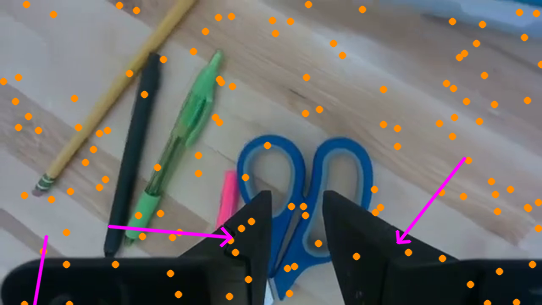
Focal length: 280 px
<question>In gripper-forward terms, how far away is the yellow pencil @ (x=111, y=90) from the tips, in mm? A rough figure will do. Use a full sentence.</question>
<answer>Looking down the gripper's axis, the fingertips are behind the yellow pencil @ (x=111, y=90) by 88 millimeters.</answer>
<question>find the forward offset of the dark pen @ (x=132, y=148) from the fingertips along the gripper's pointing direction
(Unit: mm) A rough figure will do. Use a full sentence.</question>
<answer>Along the tool axis, the dark pen @ (x=132, y=148) sits beyond the tool tip by 71 millimeters.</answer>
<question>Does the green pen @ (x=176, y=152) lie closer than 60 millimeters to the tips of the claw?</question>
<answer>No</answer>
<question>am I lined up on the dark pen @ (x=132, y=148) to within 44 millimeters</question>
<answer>No</answer>
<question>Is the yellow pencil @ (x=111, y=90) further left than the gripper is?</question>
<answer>Yes</answer>
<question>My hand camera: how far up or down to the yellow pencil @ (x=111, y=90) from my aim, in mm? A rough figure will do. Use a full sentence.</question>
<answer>In the wrist view, the vertical jog that puts the tool tip in line with the yellow pencil @ (x=111, y=90) is 32 millimeters up.</answer>
